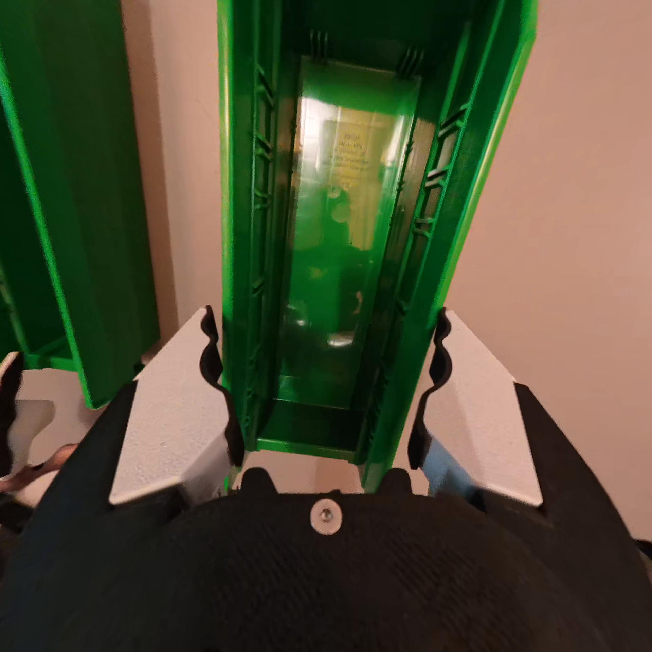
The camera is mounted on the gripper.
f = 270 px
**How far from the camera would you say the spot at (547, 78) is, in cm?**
19.2 centimetres

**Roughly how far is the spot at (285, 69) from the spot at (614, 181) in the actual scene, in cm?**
25.9 centimetres

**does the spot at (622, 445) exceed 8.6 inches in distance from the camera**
yes

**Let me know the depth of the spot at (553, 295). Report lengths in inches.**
9.9 inches

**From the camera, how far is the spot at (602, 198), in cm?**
22.0 centimetres

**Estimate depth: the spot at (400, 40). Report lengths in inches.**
5.6 inches

